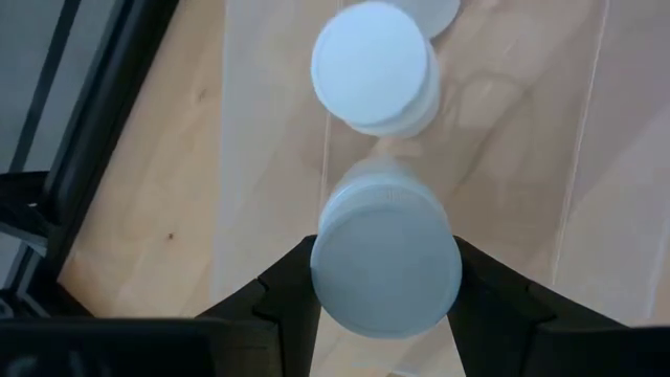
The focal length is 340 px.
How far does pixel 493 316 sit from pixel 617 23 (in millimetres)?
153

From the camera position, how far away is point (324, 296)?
3.48 inches

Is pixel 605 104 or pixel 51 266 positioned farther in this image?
pixel 51 266

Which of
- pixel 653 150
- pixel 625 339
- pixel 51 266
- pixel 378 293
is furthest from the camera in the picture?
pixel 51 266

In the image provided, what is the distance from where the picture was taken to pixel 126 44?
0.20 m

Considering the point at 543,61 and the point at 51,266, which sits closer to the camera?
the point at 543,61

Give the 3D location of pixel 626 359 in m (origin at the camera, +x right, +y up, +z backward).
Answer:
(0.034, -0.020, -0.040)

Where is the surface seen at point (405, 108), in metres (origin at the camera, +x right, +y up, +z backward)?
(0.021, 0.027, -0.108)

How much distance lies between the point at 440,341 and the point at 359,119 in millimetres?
135

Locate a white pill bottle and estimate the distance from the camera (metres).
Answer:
(386, 263), 0.087 metres

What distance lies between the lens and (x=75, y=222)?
23.4 cm

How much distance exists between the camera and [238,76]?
19.5 centimetres

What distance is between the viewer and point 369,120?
11.1 centimetres

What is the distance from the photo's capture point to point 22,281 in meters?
0.24

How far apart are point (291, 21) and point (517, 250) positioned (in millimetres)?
168

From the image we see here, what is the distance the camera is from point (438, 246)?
0.275ft

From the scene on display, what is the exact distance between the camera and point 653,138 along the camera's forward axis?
5.78 inches

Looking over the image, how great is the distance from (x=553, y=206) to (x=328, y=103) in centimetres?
12.1
